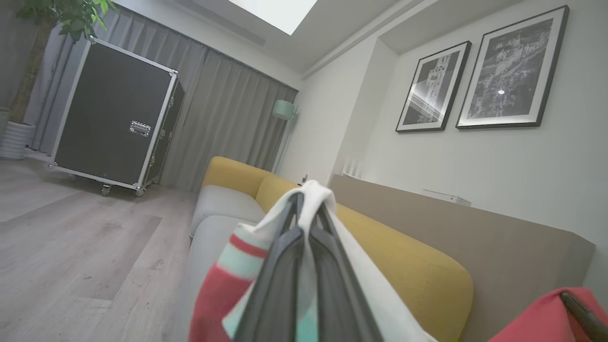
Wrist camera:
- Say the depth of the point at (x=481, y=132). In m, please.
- Approximately 1.257 m
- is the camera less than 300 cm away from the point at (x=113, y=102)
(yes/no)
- Yes
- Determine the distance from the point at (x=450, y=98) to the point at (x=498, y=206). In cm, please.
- Approximately 77.1 cm
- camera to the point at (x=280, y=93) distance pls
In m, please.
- Approximately 3.696 m
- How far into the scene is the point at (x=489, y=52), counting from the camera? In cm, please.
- Approximately 130.4 cm
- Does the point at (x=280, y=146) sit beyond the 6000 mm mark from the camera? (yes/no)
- No
